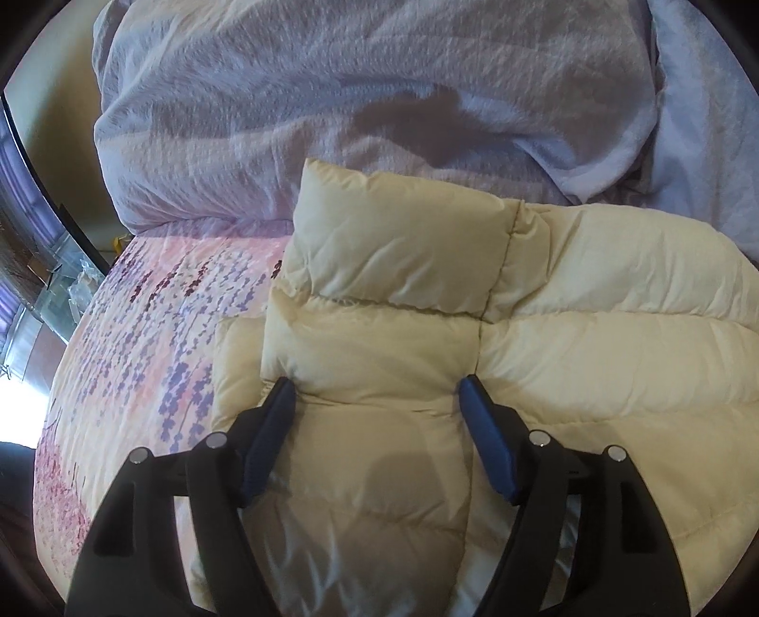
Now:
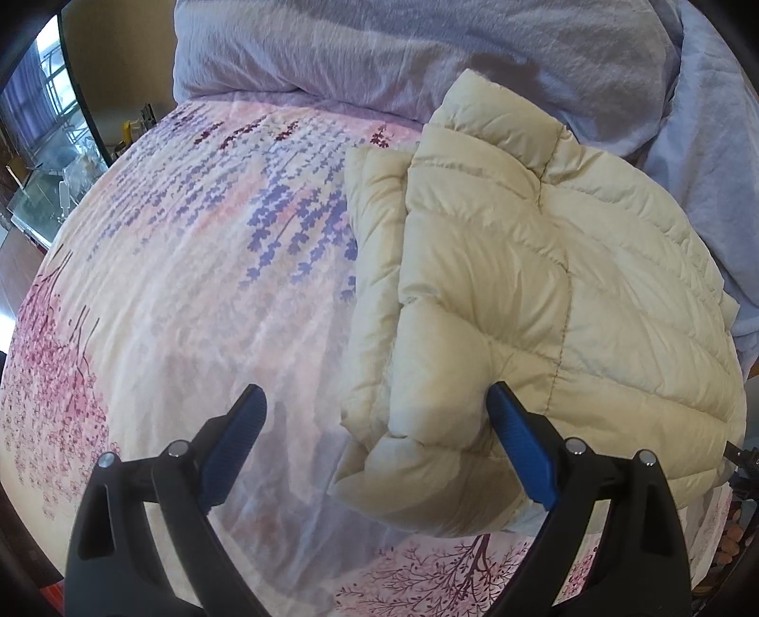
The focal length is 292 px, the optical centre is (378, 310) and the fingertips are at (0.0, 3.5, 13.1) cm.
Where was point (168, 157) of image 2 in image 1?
[113, 318]
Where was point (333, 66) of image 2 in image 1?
[215, 190]
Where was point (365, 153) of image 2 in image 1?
[225, 331]
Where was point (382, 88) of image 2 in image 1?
[271, 200]
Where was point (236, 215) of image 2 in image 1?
[153, 398]
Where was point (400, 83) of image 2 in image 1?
[284, 189]
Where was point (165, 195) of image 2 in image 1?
[110, 367]
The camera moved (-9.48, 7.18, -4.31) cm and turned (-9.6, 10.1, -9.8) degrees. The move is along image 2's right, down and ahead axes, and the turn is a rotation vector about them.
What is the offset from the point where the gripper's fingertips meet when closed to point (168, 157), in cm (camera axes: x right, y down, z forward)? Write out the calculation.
Same point in image 1: (113, 318)
Lens distortion: too large to triangulate
Estimated depth ≈ 18.8 cm
Right of the camera ≈ -19.3 cm
Down from the camera ≈ -14.1 cm
Offset = (right, down, depth) - fingertips = (-19.3, -14.1, 18.8) - (0.0, 3.5, 13.1) = (-19.3, -17.6, 5.7) cm
Between the fingers? no
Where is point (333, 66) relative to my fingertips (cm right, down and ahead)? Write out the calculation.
Same point in image 1: (215, 190)
Lens distortion: too large to triangulate
Estimated depth ≈ 18.7 cm
Right of the camera ≈ -4.0 cm
Down from the camera ≈ -21.5 cm
Offset = (right, down, depth) - fingertips = (-4.0, -21.5, 18.7) - (0.0, 3.5, 13.1) = (-4.0, -25.0, 5.6) cm
Between the fingers? no
